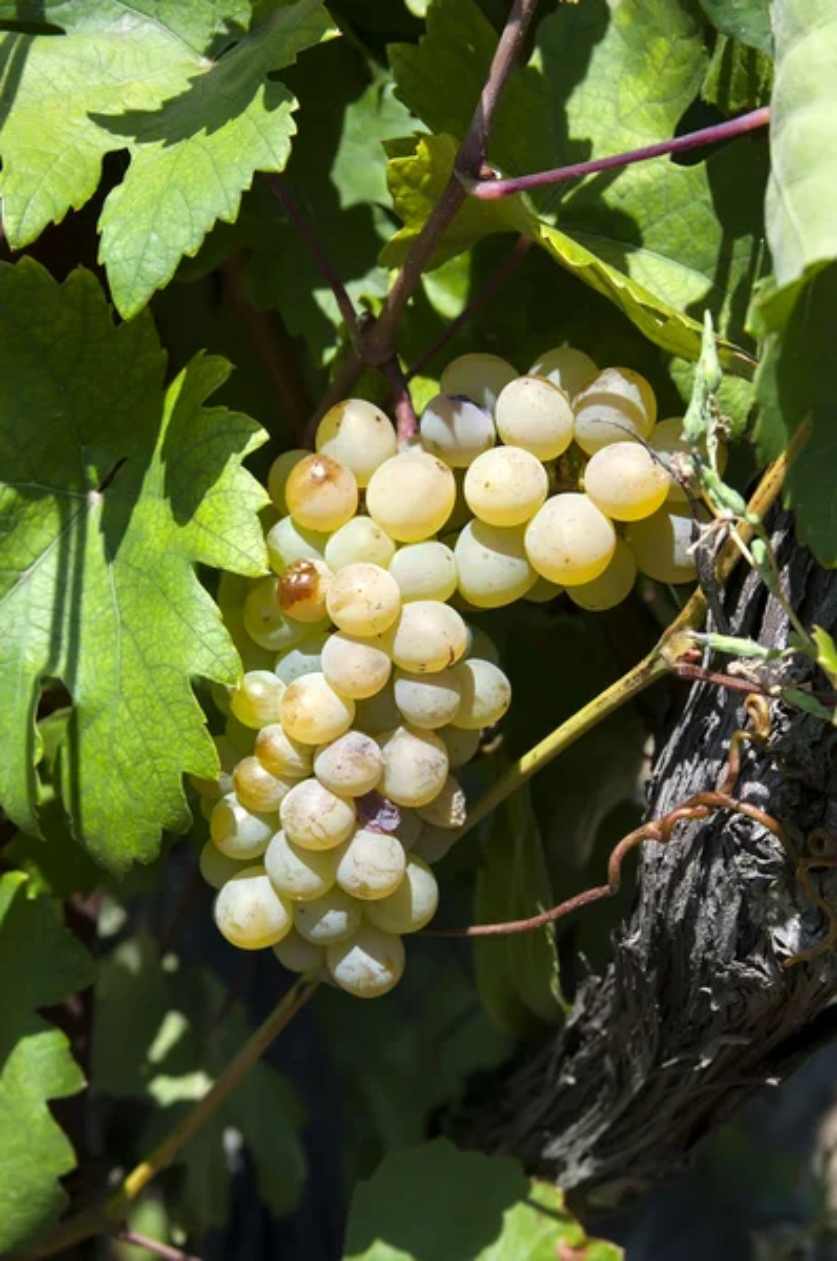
Input: Okay, and how long is the grape bunch located at (x=409, y=637)? Roughly is fine.
Output: The longest measurement of the grape bunch located at (x=409, y=637) is around 129 millimeters.
Input: I'm curious how wide the single round grape located at (x=493, y=564) is. Roughly is fine.
Output: The width across the single round grape located at (x=493, y=564) works out to 16 millimeters.
Input: What's the distance to the green leaf located at (x=509, y=900) from the camera position? Roughly is fine.
Output: The green leaf located at (x=509, y=900) has a depth from the camera of 500 millimeters.
Input: please estimate depth for the vine stem located at (x=617, y=158)
Roughly is fine.
Output: The depth of the vine stem located at (x=617, y=158) is 396 millimeters.
